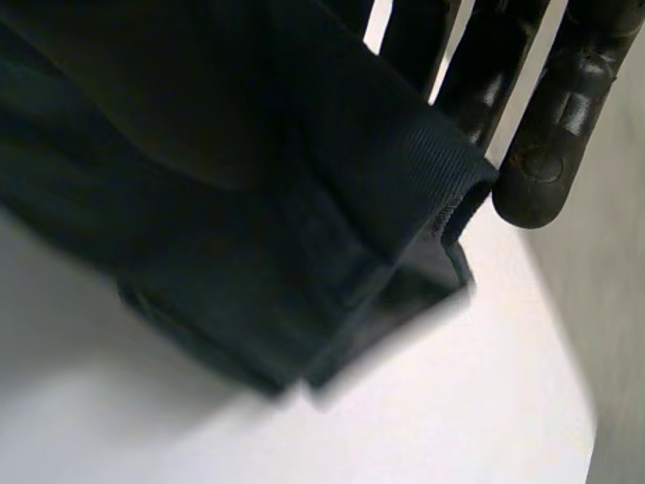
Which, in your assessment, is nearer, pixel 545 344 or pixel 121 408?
pixel 121 408

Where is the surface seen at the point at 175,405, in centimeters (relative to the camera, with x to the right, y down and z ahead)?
(-6.2, 6.9, 24.1)

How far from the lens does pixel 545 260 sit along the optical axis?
25.60 inches

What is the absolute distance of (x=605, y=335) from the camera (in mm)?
631

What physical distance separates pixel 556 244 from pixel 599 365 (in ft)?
0.509

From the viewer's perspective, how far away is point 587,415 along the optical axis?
643 mm

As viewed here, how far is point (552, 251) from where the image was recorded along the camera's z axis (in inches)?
25.26

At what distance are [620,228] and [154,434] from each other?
54.9 cm

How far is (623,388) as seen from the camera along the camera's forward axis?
0.635 meters

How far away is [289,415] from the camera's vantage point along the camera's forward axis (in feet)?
0.940

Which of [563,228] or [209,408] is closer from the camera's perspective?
[209,408]

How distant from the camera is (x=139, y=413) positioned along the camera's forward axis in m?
0.228

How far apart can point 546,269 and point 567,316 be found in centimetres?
6.3

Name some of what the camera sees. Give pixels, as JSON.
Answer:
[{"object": "shorts", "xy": [266, 242]}]

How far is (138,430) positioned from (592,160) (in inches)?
21.68

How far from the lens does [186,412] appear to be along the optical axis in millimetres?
243

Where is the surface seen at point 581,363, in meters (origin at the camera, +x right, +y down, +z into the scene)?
(0.316, 0.148, 0.657)
